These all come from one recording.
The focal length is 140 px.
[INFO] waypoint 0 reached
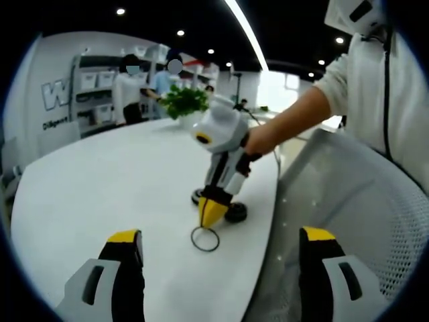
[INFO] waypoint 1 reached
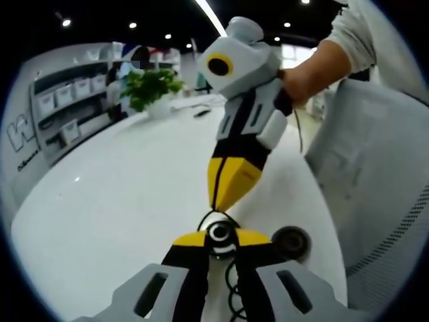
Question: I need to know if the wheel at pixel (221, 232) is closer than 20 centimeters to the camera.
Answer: Yes.

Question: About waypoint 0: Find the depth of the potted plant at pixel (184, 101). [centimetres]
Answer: 82.1

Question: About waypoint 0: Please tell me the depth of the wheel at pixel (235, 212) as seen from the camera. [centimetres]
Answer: 23.4

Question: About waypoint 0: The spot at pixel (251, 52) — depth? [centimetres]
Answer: 351.4

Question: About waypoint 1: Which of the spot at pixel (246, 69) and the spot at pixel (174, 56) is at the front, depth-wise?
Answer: spot at pixel (246, 69)

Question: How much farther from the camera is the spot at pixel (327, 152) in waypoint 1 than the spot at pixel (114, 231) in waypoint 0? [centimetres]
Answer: 3.8

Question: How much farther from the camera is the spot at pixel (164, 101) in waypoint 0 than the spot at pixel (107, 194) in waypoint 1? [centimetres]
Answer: 60.9

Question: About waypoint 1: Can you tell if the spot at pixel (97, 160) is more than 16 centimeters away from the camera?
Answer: Yes.

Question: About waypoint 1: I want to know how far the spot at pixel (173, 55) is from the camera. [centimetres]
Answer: 335.5

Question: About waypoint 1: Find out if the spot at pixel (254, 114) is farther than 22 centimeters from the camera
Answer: No.

